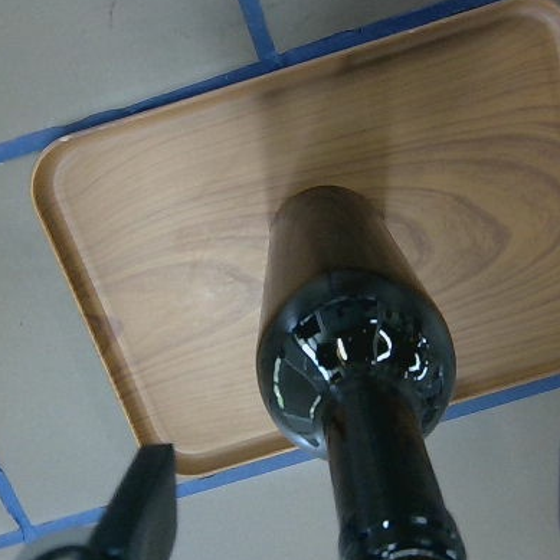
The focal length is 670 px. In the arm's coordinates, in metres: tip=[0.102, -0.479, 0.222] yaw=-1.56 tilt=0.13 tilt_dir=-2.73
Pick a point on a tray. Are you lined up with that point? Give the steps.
Tray: at (457, 120)
Going straight down, the gripper lands at: (342, 359)
Error right in the image ≈ 0.081 m
Error up in the image ≈ 0.060 m
Image right, in the arm's axes = (cos(yaw), sin(yaw)) = (cos(-1.56), sin(-1.56)) = (0.011, -1.000)
Image up, in the arm's axes = (-sin(yaw), cos(yaw)) = (1.000, 0.011)
Move = error right * image right + error up * image up = 0.081 * (0.011, -1.000) + 0.060 * (1.000, 0.011) = (0.061, -0.080) m
Goal = tip + move = (0.102, -0.479) + (0.061, -0.080) = (0.163, -0.559) m
Length of the move = sqrt(0.061^2 + (-0.080)^2) = 0.101 m
Lined up (within 0.02 m)? 0.101 >= 0.02, so no
